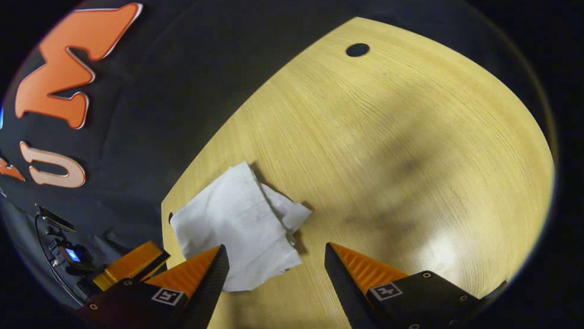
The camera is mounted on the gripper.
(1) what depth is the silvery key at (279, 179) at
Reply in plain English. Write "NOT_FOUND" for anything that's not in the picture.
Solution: NOT_FOUND
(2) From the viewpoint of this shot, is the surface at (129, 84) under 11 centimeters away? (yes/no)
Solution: No
